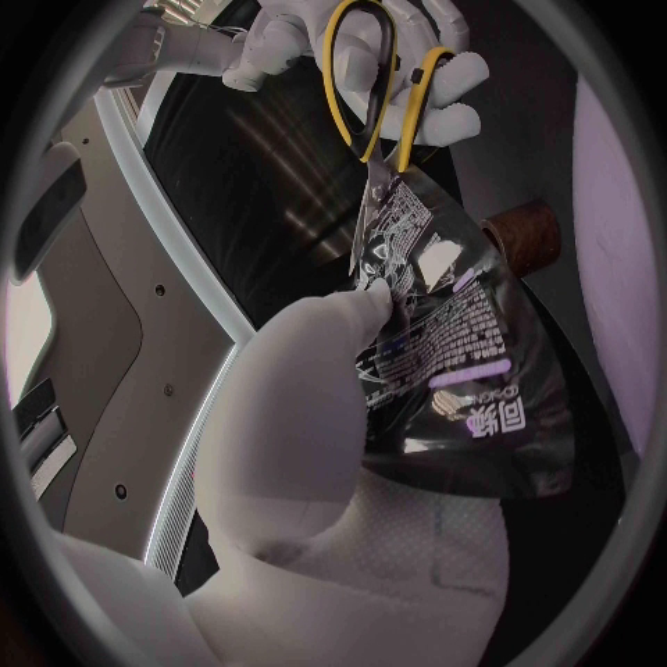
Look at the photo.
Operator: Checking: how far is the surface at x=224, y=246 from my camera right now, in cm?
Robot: 122.3 centimeters
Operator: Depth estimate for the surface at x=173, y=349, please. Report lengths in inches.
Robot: 38.7 inches
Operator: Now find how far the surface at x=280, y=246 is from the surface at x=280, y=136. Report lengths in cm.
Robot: 57.1 centimeters
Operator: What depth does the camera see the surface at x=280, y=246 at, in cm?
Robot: 121.6 centimeters
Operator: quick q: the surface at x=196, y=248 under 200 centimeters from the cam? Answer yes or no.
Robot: yes
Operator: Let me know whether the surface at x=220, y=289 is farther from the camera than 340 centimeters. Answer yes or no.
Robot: no
